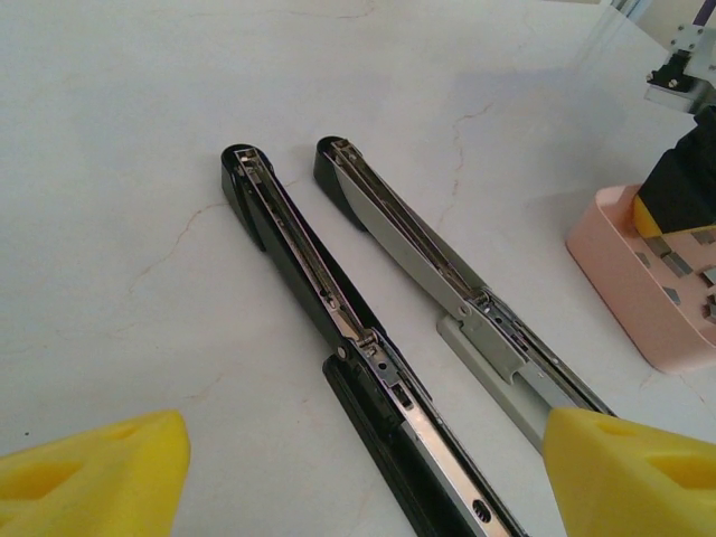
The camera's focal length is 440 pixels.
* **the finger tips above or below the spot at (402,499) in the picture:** above
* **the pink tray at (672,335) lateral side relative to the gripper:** right
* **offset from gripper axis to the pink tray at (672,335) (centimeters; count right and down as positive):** [18.4, 7.6]
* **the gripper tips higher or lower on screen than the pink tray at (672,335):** lower
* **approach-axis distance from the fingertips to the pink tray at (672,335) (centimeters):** 14.9
